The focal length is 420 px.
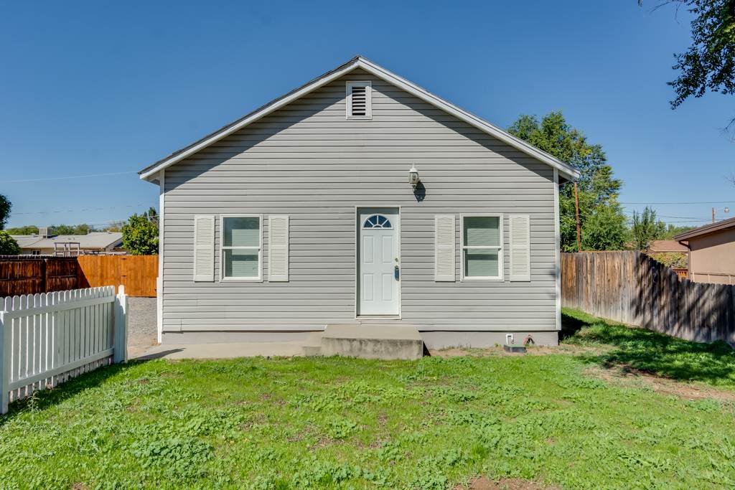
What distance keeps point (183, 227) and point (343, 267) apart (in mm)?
3322

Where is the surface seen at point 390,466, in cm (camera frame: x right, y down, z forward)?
(19, 177, 332)

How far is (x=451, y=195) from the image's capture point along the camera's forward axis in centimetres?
841

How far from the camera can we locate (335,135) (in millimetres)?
8477

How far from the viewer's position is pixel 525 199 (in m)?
8.39

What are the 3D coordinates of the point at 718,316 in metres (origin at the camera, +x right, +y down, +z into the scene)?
(6.96, 1.41, 8.28)

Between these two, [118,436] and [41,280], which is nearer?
[118,436]

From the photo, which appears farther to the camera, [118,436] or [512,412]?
[512,412]

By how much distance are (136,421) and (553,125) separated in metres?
38.7

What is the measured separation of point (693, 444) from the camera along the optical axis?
3674 millimetres

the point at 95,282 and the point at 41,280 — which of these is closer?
the point at 41,280

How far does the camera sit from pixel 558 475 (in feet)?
10.5

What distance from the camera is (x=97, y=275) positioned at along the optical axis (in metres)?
20.1

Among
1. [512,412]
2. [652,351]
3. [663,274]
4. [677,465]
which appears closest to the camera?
[677,465]

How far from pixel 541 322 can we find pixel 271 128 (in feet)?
21.9

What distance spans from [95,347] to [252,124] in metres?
4.86

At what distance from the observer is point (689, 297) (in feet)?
29.6

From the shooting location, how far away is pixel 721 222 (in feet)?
51.2

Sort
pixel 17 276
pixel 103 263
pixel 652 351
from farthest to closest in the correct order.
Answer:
pixel 103 263 → pixel 17 276 → pixel 652 351

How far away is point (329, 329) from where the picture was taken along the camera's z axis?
7891mm

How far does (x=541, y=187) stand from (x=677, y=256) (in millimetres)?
27606

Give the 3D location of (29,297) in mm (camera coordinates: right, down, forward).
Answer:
(-3897, 605, 4812)

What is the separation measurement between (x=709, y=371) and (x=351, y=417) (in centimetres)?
573
